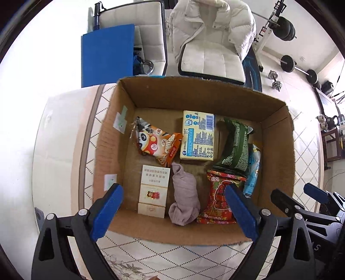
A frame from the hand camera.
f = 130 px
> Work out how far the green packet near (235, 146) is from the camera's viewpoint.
The green packet near (235, 146) sits about 22.9 cm away.
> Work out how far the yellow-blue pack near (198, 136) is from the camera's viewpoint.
The yellow-blue pack near (198, 136) sits about 23.6 cm away.
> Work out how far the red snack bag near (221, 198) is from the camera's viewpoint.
The red snack bag near (221, 198) sits about 22.7 cm away.
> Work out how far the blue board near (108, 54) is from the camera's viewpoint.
The blue board near (108, 54) sits about 48.3 cm away.
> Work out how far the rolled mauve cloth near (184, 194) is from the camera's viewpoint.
The rolled mauve cloth near (184, 194) sits about 21.9 cm away.
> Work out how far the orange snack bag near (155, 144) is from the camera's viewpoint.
The orange snack bag near (155, 144) sits about 23.2 cm away.
